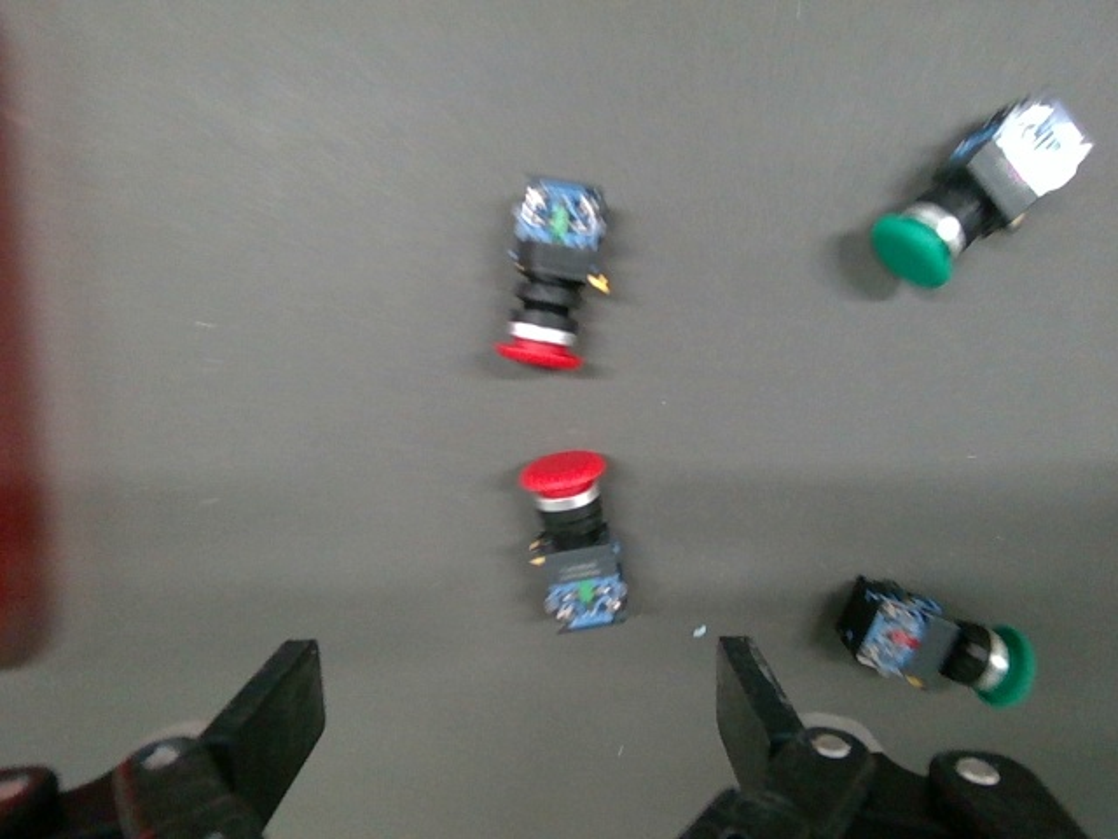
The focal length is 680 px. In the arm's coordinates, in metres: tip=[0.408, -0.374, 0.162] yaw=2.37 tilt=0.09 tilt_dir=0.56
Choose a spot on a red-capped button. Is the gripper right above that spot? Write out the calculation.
Red-capped button: at (565, 472)
Where the gripper would land: (547, 514)
Offset right in the image ≈ 0.008 m
Offset up in the image ≈ 0.018 m
Image right, in the arm's axes = (cos(yaw), sin(yaw)) = (cos(2.37), sin(2.37)) = (-0.717, 0.697)
Image up, in the arm's axes = (-sin(yaw), cos(yaw)) = (-0.697, -0.717)
Move = offset right × image right + offset up × image up = 0.008 × (-0.717, 0.697) + 0.018 × (-0.697, -0.717) = (-0.018, -0.007) m
Goal = tip + move = (0.408, -0.374) + (-0.018, -0.007) = (0.390, -0.381) m
Length of the move = √((-0.018)² + (-0.007)²) = 0.019 m
Lined up (within 0.02 m)? 0.019 < 0.02, so yes
